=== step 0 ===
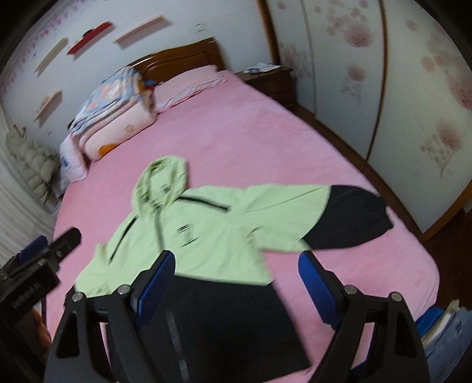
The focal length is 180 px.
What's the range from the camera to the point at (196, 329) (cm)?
34.0 centimeters
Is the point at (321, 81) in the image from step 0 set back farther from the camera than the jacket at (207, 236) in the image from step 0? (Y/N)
Y
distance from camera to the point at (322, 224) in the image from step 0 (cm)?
41.3 centimeters
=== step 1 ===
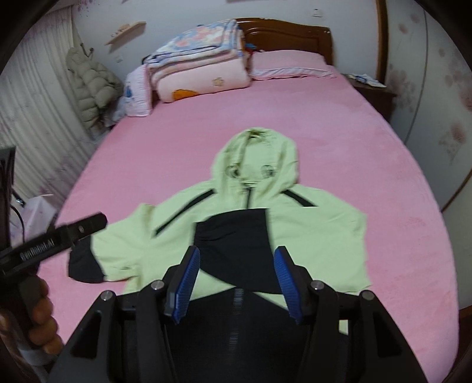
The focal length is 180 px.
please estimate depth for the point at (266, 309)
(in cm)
30.4 centimeters
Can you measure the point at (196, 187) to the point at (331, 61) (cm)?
162.0 centimeters
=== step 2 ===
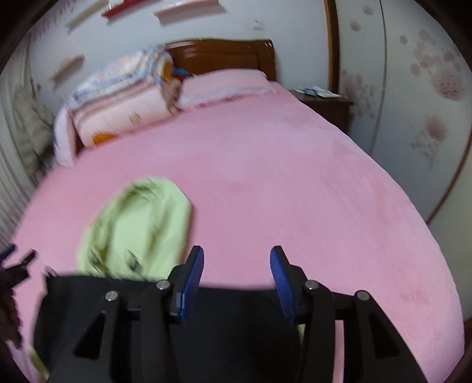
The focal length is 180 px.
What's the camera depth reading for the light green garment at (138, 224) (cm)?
31.1 centimeters
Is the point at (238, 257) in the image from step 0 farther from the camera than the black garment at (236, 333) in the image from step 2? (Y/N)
Y
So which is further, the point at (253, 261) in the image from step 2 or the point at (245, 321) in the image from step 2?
the point at (253, 261) in the image from step 2
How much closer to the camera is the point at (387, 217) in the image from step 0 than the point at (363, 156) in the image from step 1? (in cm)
12.8 centimeters
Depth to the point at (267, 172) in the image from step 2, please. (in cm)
43.8 centimeters
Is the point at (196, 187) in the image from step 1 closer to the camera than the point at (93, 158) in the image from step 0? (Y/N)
Y
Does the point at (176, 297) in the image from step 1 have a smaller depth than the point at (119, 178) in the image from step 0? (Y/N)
Y
